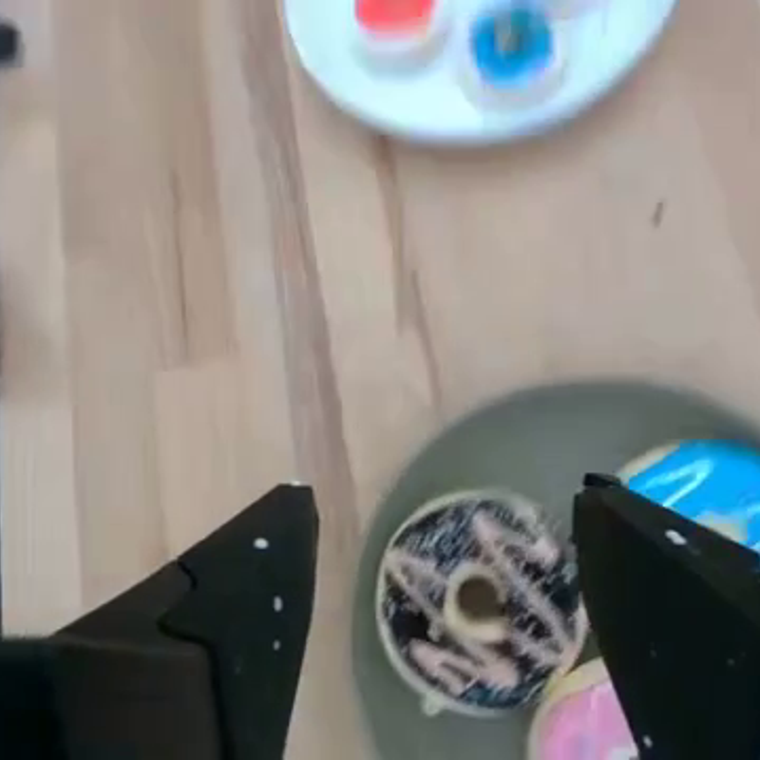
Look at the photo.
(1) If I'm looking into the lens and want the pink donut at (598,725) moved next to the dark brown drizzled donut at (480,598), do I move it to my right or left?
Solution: right
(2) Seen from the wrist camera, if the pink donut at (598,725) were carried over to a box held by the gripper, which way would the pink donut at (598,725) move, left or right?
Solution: left
